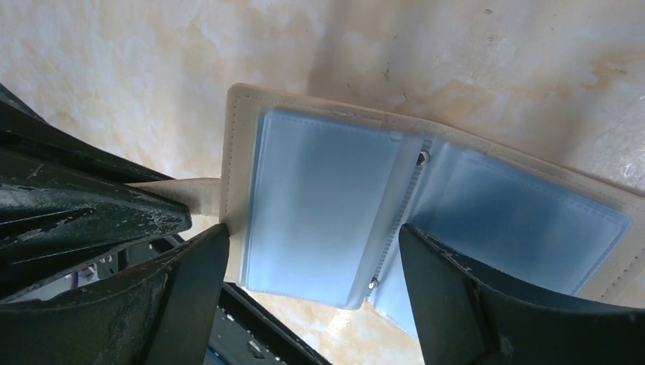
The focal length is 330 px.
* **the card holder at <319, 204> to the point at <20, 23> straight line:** 0.329 metres.
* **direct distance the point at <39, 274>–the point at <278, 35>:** 0.139 metres.
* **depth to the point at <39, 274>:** 0.123 metres.
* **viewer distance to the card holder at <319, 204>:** 0.134 metres.
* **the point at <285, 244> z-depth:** 0.144 metres.
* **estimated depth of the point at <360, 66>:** 0.138 metres.
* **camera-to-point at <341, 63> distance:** 0.142 metres.
